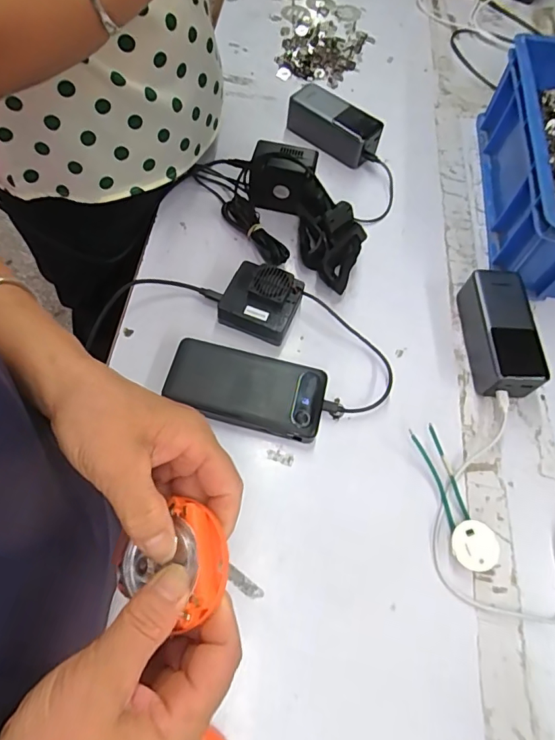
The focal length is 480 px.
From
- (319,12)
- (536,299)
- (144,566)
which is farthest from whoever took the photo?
(319,12)

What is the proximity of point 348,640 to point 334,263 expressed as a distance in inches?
14.55

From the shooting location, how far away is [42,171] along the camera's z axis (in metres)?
0.48

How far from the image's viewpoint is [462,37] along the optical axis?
2.774 ft

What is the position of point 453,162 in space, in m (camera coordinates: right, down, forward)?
(0.256, -0.305, 0.693)

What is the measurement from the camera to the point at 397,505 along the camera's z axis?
1.543ft

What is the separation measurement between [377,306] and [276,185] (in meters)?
0.19

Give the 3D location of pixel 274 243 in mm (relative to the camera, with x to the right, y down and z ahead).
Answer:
(-4, -150, 558)

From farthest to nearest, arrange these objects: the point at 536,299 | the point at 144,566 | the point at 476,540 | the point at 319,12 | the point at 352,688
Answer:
the point at 319,12 > the point at 536,299 > the point at 476,540 > the point at 352,688 > the point at 144,566

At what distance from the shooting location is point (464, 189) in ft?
2.21

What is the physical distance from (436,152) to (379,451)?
18.43 inches

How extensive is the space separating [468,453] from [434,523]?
8.4cm

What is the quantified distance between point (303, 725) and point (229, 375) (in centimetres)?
28.4

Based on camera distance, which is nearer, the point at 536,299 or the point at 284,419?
the point at 284,419

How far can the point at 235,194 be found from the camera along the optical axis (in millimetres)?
600

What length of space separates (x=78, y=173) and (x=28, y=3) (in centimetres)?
18.1

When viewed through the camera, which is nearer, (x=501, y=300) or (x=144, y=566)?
(x=144, y=566)

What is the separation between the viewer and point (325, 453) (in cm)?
49.0

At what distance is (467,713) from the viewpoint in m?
0.41

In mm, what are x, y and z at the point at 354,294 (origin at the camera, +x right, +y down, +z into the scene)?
(90, -91, 569)

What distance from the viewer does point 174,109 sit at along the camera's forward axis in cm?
48.9

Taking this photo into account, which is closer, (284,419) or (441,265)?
(284,419)

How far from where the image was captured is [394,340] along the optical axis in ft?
1.80
